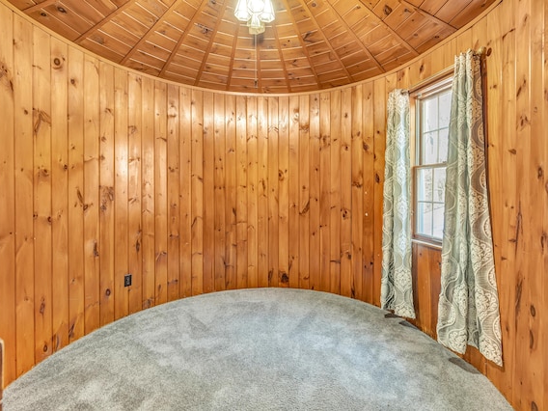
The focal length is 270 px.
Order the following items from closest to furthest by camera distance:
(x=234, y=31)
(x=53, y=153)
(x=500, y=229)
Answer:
(x=500, y=229) < (x=53, y=153) < (x=234, y=31)

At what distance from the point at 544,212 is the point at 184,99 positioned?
10.2ft

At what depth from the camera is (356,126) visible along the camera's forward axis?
2.98m

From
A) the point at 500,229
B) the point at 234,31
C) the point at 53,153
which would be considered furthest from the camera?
the point at 234,31

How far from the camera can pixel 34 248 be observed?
191 centimetres

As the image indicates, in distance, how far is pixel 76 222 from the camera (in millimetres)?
2221

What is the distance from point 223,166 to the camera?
3285mm

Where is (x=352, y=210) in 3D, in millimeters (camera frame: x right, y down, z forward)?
(876, 58, 3033)

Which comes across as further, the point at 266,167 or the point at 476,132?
the point at 266,167

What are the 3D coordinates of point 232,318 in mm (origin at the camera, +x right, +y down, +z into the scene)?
(-381, 1059, 2574)

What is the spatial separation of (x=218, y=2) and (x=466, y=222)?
2.42m

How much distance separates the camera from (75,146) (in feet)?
7.23

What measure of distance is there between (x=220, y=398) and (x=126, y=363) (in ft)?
2.54

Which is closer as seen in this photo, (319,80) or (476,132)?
(476,132)

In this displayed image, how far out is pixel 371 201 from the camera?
2.87m

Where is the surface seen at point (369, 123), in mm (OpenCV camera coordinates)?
(1003, -869, 2870)

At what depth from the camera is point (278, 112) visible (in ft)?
11.0

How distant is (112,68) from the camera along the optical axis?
245 centimetres

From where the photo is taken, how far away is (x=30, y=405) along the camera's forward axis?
1535 mm

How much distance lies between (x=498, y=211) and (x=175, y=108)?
2971 millimetres

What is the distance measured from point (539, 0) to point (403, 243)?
175 cm

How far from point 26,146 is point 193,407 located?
196 cm

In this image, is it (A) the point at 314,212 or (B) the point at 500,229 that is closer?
(B) the point at 500,229
